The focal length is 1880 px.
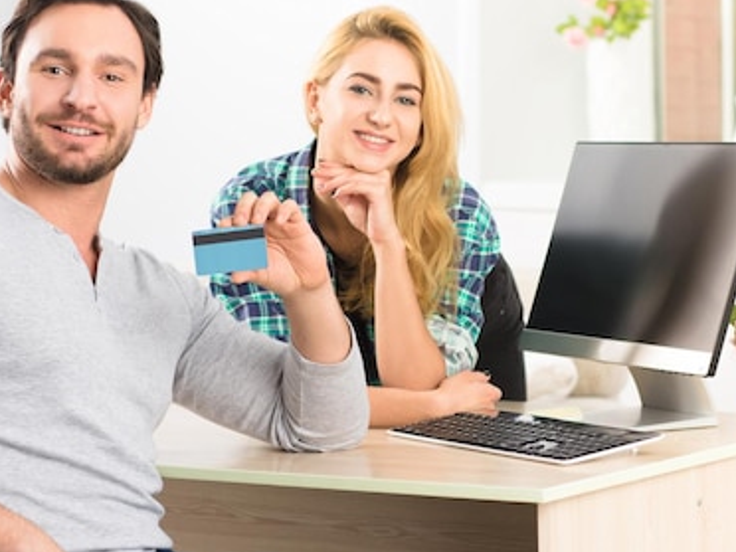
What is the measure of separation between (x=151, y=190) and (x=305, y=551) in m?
3.18

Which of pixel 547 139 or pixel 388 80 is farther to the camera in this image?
pixel 547 139

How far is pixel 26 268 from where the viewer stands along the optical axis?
6.99 feet

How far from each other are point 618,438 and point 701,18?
241 cm

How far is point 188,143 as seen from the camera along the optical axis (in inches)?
223

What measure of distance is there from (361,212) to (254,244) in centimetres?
61

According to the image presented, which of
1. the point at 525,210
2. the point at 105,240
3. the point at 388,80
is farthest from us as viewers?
the point at 525,210

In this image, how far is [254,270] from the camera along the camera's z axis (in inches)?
88.6

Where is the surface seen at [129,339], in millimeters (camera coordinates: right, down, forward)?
(-284, 75, 2240)

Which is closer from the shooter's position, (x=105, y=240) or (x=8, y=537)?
(x=8, y=537)

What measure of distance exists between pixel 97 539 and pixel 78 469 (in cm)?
8

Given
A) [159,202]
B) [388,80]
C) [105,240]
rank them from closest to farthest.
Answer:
[105,240] < [388,80] < [159,202]

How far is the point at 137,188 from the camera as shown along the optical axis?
5813 mm

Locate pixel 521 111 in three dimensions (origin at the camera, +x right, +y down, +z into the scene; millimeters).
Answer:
(396, -424, 4867)

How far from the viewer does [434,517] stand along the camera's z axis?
8.72 feet

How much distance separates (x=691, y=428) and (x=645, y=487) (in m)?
0.29

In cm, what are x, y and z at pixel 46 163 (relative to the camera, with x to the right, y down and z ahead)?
(-38, -13, 222)

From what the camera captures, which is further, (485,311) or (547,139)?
(547,139)

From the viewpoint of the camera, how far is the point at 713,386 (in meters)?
4.27

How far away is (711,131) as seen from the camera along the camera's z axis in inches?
178

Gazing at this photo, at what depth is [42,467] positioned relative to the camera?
2.10 m

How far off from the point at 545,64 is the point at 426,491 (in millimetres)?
2861

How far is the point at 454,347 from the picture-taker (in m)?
2.88
